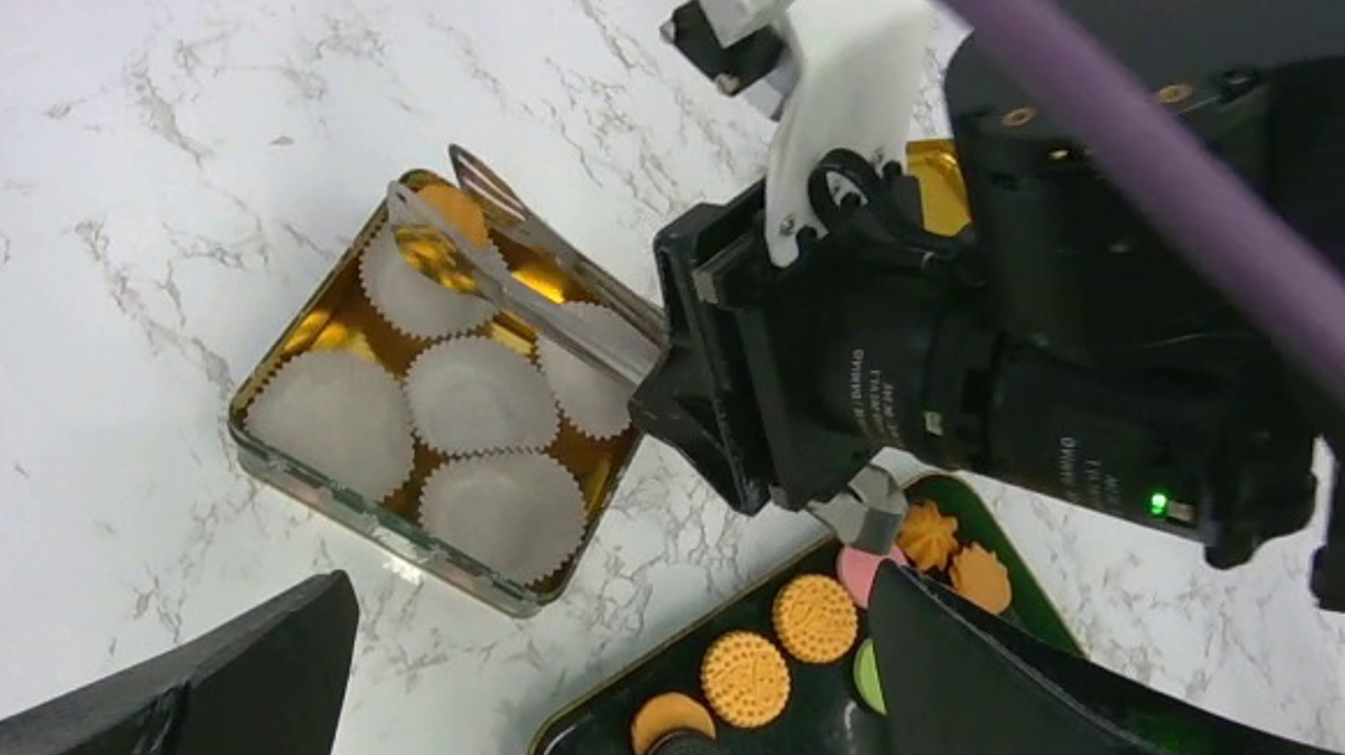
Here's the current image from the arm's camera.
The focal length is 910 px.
What depth would a depth sensor at the camera report for the tray at pixel (827, 742)? Roughly is fine. Tell me briefly.

Somewhere near 48 centimetres.

Give me the depth of the plain orange cookie at pixel (813, 603). Roughly is fine. Answer in a sentence.

I'd estimate 49 centimetres.

Planning a pinch grasp on the round orange cookie at pixel (746, 672): how wide is it? Roughly is fine. Tell me briefly.

About 5 centimetres.

Give the 3D distance separating the plain orange cookie at pixel (813, 603) and the tray at pixel (827, 742). Roughly is fine. Tell me briefly.

About 7 centimetres.

